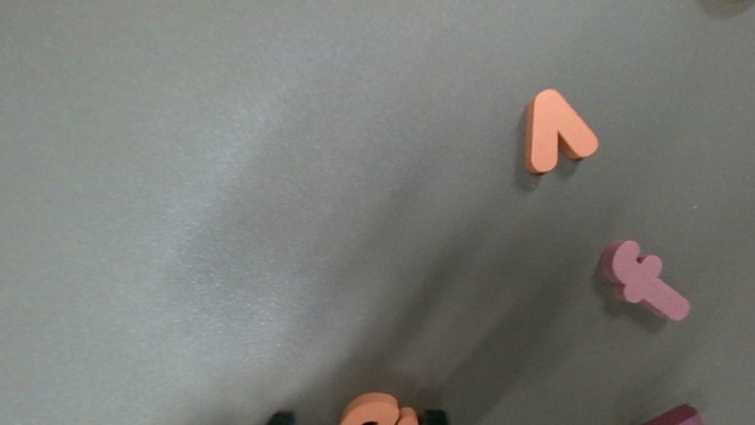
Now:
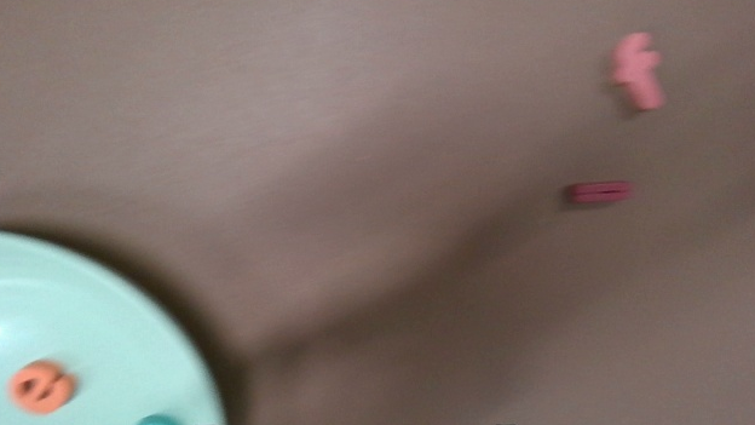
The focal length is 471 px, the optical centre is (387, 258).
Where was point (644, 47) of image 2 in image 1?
[637, 256]
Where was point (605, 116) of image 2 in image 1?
[627, 344]
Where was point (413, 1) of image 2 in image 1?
[330, 318]
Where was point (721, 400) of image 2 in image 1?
out of view
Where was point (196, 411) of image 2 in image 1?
out of view
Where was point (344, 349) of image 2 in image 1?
out of view
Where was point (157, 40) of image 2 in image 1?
out of view
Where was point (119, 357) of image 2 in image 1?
out of view
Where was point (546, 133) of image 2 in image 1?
[562, 395]
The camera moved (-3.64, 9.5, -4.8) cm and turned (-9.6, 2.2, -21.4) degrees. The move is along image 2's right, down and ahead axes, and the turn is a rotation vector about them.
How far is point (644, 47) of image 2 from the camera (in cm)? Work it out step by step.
Same point in image 1: (637, 256)
Lens distortion: small
Corrected for the turn = (637, 256) rotated by (9.6, -2.2, 21.4) degrees = (613, 266)
Shift in y = 266 − 47 = 219 px
Pixels from centre = 266 − 258 = 8 px
Depth = (focal length × move down − pixels from centre × move ahead) / shift = (471 × 9.5 − 8 × (-4.8)) / 219 = (4474.5 − (-38.4)) / 219 = 4512.9 / 219 = 20.6 cm
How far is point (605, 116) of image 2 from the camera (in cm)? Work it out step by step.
Same point in image 1: (627, 344)
Lens distortion: small
Corrected for the turn = (627, 344) rotated by (9.6, -2.2, 21.4) degrees = (567, 339)
Shift in y = 339 − 116 = 223 px
Pixels from centre = 339 − 258 = 81 px
Depth = (focal length × move down − pixels from centre × move ahead) / shift = (471 × 9.5 − 81 × (-4.8)) / 223 = (4474.5 − (-388.8)) / 223 = 4863.3 / 223 = 21.8 cm
